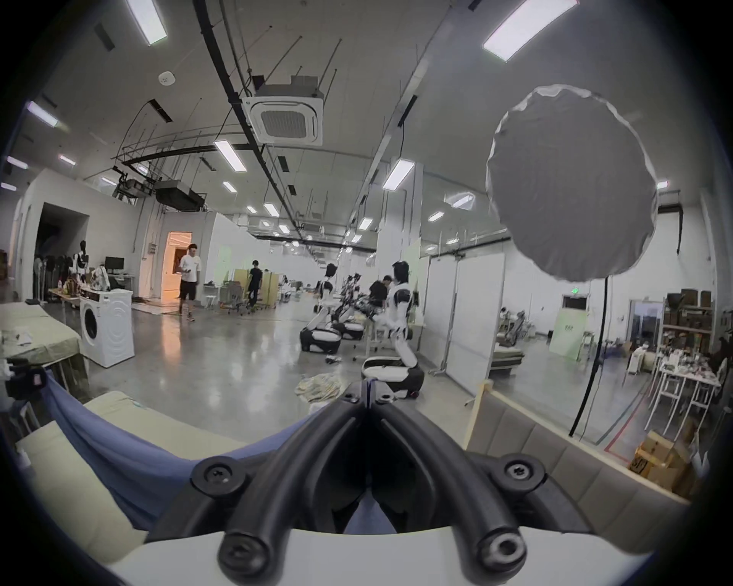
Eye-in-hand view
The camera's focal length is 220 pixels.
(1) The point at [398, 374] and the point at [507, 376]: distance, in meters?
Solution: About 2.572 m
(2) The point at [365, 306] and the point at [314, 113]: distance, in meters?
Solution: About 2.427 m
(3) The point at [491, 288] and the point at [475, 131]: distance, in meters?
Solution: About 4.154 m
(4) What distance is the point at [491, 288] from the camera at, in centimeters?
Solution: About 226.4 cm
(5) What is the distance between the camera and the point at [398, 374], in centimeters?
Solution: About 223.5 cm
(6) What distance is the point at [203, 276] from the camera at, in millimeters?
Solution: About 5617 mm
